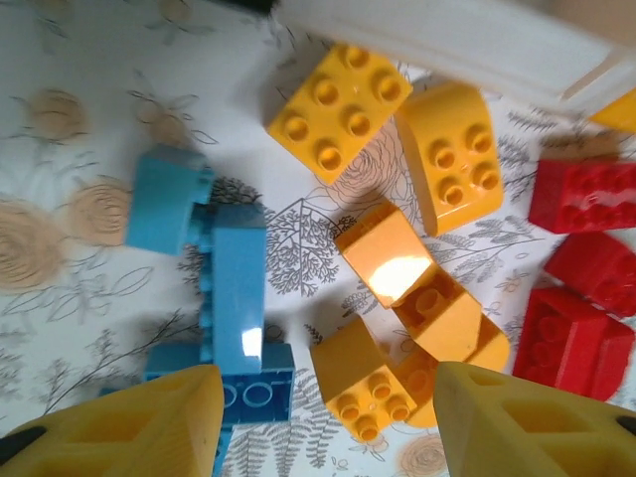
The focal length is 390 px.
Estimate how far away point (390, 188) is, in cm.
17.5
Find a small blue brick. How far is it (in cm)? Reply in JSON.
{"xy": [239, 233], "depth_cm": 13.6}
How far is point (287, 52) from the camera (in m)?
0.147
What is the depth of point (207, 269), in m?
0.146
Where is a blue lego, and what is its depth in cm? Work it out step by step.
Position in the image: (173, 178)
Edge pixels: (133, 192), (193, 205)
Size in the image = sqrt((193 - 133)**2 + (205 - 192)**2) = 61 px
Actual size ~ 1.9 cm
Depth = focal length * actual size / size in the image = 390 * 1.9 / 61 = 12.1 cm
